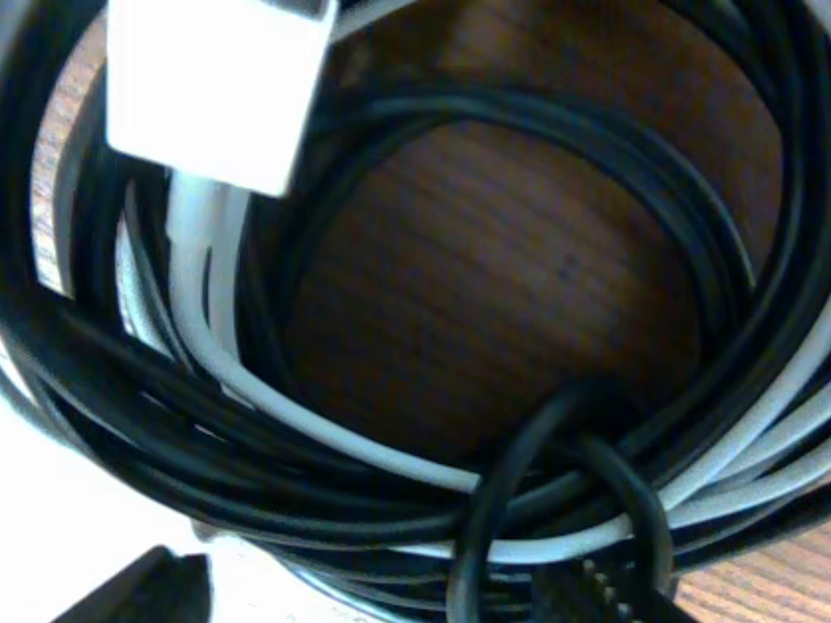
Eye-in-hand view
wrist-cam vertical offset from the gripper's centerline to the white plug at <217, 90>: 7 centimeters up
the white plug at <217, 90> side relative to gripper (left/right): Left
